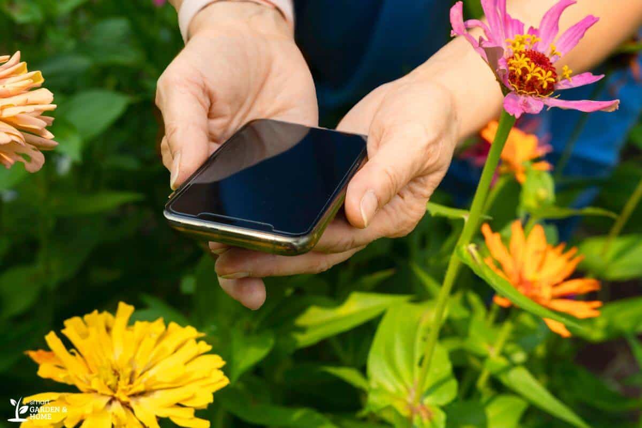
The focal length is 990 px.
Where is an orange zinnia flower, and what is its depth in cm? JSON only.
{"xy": [540, 273], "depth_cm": 56.1}
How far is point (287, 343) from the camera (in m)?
0.561
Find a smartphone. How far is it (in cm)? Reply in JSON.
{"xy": [268, 186], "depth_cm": 51.0}
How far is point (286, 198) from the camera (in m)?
0.499
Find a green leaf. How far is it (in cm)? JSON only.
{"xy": [508, 288], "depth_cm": 47.0}
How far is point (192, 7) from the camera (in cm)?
63.4
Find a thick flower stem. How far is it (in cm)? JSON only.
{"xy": [463, 241], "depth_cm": 48.7}
